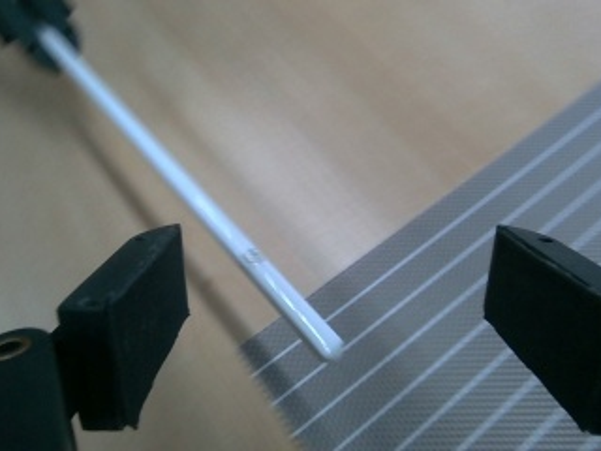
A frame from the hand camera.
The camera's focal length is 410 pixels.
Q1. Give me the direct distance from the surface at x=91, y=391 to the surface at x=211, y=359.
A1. 3.7 in

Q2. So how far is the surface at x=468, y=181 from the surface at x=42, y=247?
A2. 7.6 in

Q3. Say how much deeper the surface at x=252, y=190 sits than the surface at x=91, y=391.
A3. 4.8 in

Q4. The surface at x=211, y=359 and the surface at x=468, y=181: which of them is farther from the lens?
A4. The surface at x=468, y=181

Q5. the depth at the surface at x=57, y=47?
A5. 6.4 in

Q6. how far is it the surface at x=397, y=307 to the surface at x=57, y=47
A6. 6.8 in

